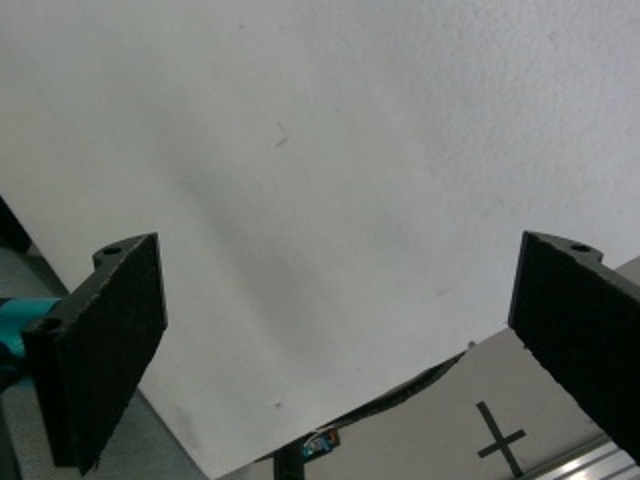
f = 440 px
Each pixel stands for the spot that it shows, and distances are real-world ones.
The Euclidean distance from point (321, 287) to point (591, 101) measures 11.7 centimetres.
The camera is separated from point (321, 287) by 16.5 centimetres.
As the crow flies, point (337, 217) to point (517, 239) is 6.8 centimetres.
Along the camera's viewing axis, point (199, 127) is 15.2 centimetres out.
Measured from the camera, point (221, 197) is 15.7 centimetres away.
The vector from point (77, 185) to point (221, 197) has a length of 5.3 centimetres.
